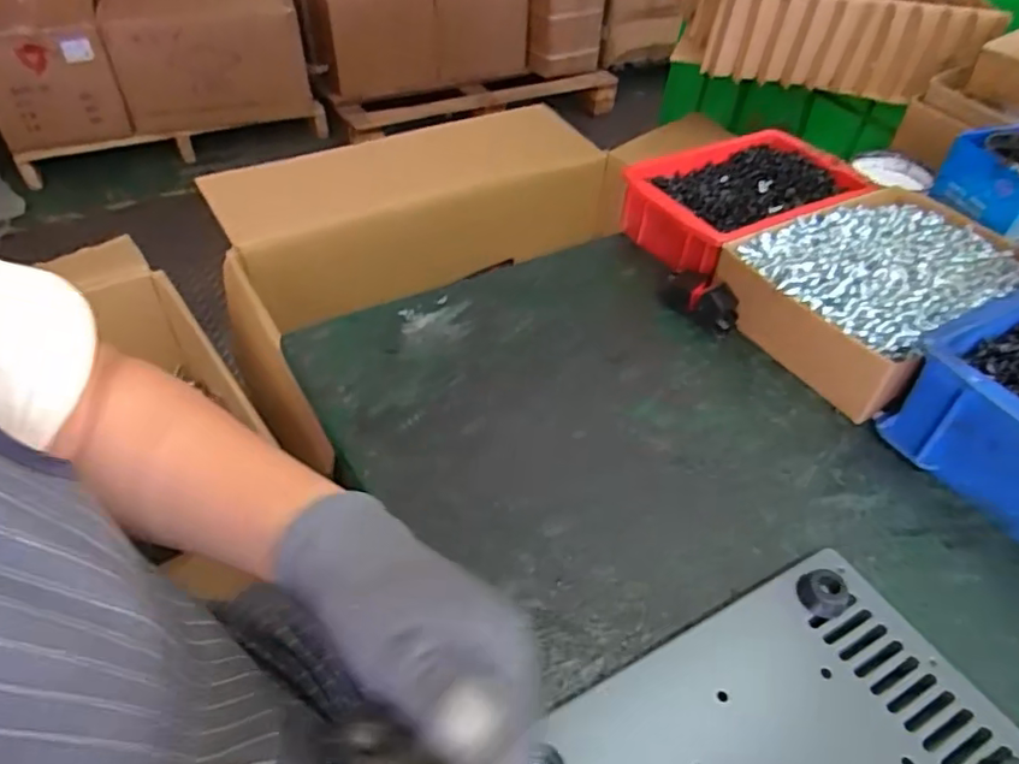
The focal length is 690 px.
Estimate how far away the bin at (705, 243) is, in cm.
62.6
